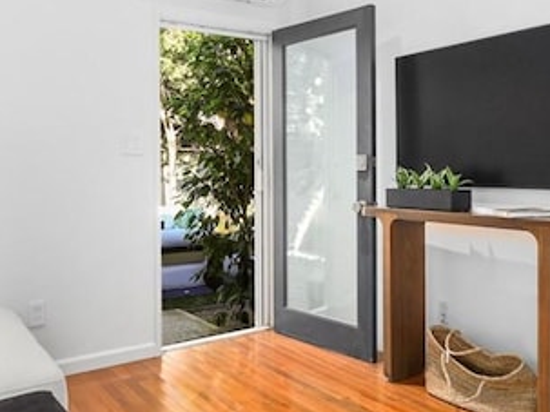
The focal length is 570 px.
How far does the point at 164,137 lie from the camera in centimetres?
636

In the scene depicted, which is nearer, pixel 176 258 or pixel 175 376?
pixel 175 376

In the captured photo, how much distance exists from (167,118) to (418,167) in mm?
3454

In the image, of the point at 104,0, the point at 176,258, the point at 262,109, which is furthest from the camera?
the point at 176,258

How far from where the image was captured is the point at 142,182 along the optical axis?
132 inches

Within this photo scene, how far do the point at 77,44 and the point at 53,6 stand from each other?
23 centimetres

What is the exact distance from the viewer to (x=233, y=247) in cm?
453

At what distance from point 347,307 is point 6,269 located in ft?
6.43

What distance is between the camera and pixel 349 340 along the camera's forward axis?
3.38m

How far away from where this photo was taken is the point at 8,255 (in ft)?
9.73

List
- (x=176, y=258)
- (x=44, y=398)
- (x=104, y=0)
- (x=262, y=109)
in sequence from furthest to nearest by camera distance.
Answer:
(x=176, y=258) → (x=262, y=109) → (x=104, y=0) → (x=44, y=398)

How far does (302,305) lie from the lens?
12.5 feet

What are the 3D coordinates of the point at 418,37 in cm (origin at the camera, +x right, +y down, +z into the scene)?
(80, -95, 311)

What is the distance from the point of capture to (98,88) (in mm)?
3174

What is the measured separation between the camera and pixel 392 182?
3342 mm

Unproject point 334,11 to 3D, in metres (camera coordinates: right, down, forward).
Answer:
(0.40, -1.30, 3.68)

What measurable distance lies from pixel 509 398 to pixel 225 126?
2.78m

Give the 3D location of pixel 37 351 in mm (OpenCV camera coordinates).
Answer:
(-912, 551, 2218)

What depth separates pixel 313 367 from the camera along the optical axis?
323cm

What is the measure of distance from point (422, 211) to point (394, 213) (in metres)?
0.18

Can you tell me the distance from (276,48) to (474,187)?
1.63 meters

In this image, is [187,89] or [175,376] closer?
[175,376]

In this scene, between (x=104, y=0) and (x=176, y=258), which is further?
(x=176, y=258)
